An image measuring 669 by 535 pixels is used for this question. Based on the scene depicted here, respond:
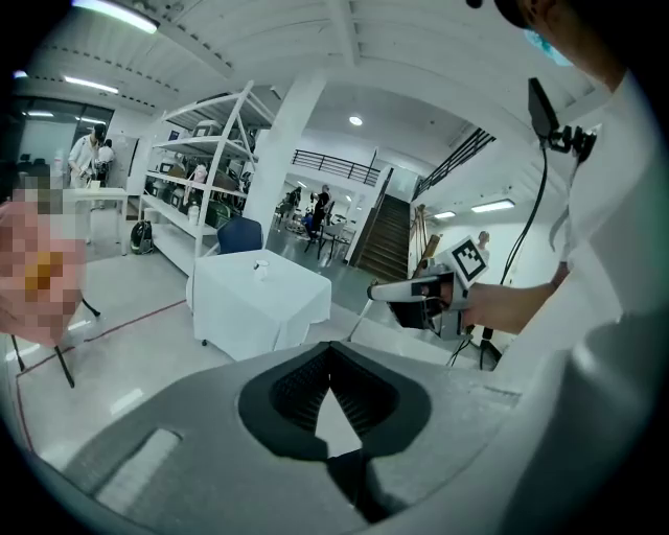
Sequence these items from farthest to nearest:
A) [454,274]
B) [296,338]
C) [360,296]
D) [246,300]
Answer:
[360,296] → [296,338] → [246,300] → [454,274]

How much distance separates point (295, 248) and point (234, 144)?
98.92 inches

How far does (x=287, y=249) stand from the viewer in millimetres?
3266

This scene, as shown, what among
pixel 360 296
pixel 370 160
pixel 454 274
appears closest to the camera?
pixel 454 274

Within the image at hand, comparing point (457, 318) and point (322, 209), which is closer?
point (457, 318)

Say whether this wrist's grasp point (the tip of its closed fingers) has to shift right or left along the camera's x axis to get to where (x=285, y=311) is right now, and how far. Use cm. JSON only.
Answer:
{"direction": "left", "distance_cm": 21.1}

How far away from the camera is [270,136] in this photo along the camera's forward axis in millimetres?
1282

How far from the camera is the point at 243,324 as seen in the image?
25.12 inches

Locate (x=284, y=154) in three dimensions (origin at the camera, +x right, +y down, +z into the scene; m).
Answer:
(-0.502, -1.173, 1.409)

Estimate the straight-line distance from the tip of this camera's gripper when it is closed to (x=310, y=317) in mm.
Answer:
868

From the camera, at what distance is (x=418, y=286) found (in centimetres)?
21.1

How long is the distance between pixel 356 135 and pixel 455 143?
14.349 feet

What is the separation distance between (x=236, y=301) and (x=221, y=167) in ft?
5.233

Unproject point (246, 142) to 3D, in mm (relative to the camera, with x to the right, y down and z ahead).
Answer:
(-820, -1170, 1153)

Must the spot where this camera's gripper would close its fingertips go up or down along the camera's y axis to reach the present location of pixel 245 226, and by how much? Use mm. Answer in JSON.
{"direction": "up", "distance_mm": 445}

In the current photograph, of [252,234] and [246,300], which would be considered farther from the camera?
[252,234]

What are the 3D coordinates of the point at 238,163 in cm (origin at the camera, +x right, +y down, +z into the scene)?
(-458.3, -501.1, 622.0)

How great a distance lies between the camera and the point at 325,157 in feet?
20.970

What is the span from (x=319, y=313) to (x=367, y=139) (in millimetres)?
7771

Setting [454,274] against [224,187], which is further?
[224,187]

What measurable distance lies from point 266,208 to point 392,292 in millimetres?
1687

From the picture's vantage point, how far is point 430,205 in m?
4.694

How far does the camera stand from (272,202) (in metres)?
1.583

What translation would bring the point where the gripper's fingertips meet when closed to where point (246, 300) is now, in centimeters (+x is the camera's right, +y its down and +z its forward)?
(-37.6, 9.2, 50.2)

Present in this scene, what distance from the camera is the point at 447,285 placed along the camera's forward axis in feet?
0.651

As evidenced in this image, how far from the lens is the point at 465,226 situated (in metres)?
3.659

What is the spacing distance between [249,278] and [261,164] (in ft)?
4.198
